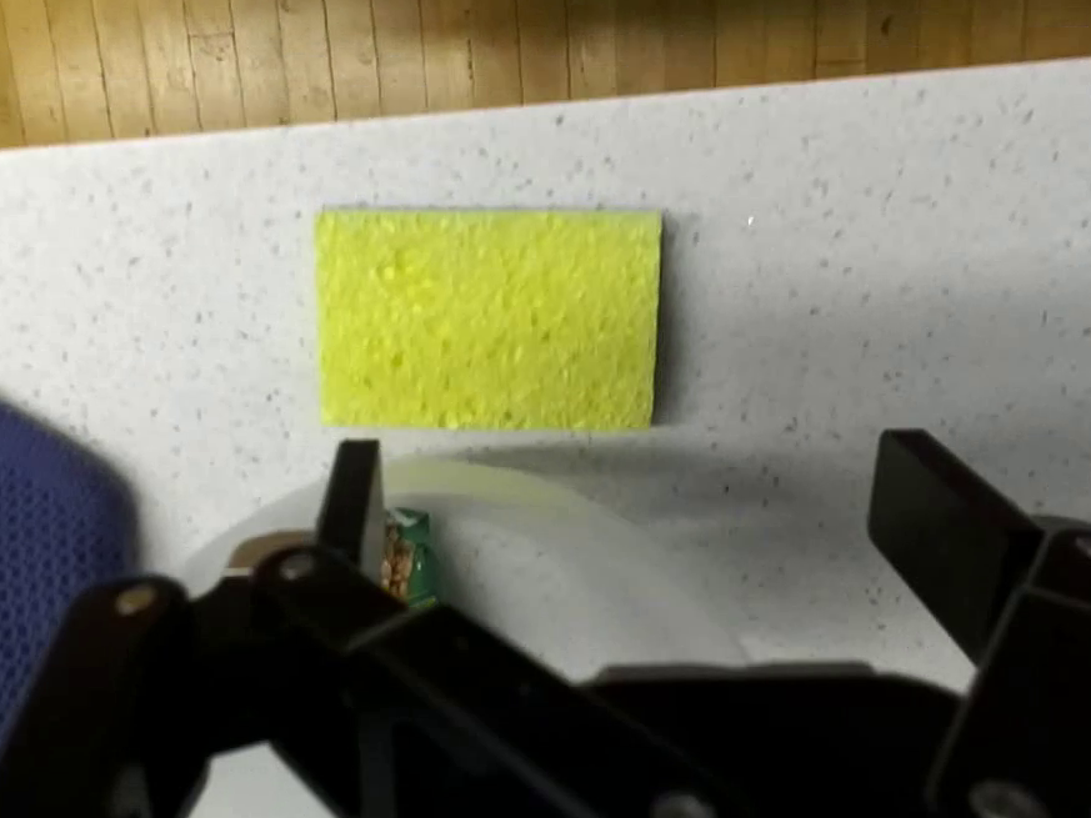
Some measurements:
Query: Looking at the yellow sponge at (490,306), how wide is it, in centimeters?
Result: 7.3 cm.
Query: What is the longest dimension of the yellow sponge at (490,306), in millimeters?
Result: 112 mm.
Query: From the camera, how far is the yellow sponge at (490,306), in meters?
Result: 0.304 m.
